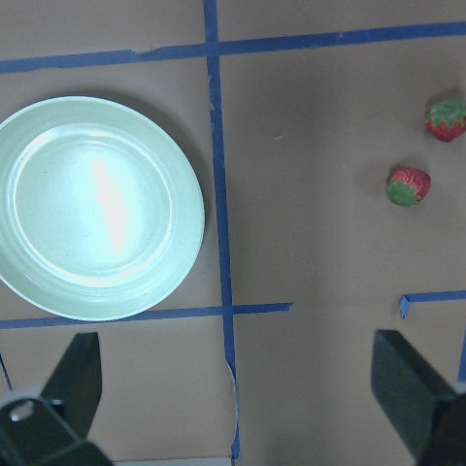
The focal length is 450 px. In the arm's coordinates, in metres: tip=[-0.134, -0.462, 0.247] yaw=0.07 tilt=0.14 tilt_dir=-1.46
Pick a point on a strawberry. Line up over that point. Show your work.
Strawberry: pixel (449, 118)
Where the gripper would land: (220, 178)
Offset right in the picture ≈ 0.175 m
Offset up in the picture ≈ 0.051 m
Picture right, in the arm's axes = (cos(yaw), sin(yaw)) = (cos(0.07), sin(0.07)) = (0.998, 0.070)
Picture up, in the arm's axes = (-sin(yaw), cos(yaw)) = (-0.070, 0.998)
Move = offset right · picture right + offset up · picture up = 0.175 · (0.998, 0.070) + 0.051 · (-0.070, 0.998) = (0.171, 0.063) m
Goal = tip + move = (-0.134, -0.462) + (0.171, 0.063) = (0.037, -0.399) m
Distance to move = √(0.171² + 0.063²) = 0.182 m
Lined up before moving (within 0.02 m)? 0.182 ≥ 0.02, so no
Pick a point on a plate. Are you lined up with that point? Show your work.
Plate: pixel (85, 204)
Where the gripper would land: (220, 178)
Offset right in the picture ≈ -0.117 m
Offset up in the picture ≈ -0.020 m
Picture right, in the arm's axes = (cos(yaw), sin(yaw)) = (cos(0.07), sin(0.07)) = (0.998, 0.070)
Picture up, in the arm's axes = (-sin(yaw), cos(yaw)) = (-0.070, 0.998)
Move = offset right · picture right + offset up · picture up = -0.117 · (0.998, 0.070) + (-0.020) · (-0.070, 0.998) = (-0.115, -0.028) m
Goal = tip + move = (-0.134, -0.462) + (-0.115, -0.028) = (-0.249, -0.490) m
Distance to move = √((-0.115)² + (-0.028)²) = 0.118 m
Lined up (within 0.02 m)? 0.118 ≥ 0.02, so no
